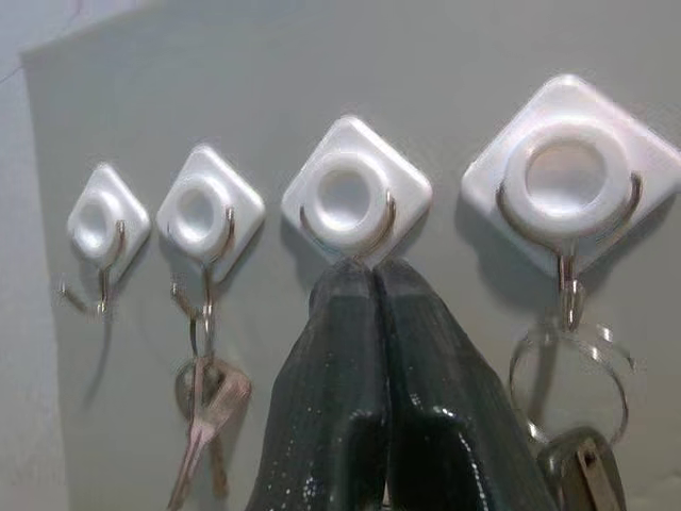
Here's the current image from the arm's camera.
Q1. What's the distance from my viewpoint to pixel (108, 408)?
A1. 8.4 inches.

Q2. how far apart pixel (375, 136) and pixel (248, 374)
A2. 4.1 inches.

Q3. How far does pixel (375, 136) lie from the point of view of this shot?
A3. 5.4 inches.

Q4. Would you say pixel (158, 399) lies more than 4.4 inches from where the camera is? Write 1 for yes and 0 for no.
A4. 1

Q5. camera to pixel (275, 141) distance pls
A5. 6.2 inches.

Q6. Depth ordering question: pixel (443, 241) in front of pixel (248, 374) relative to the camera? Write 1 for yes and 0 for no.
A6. 1

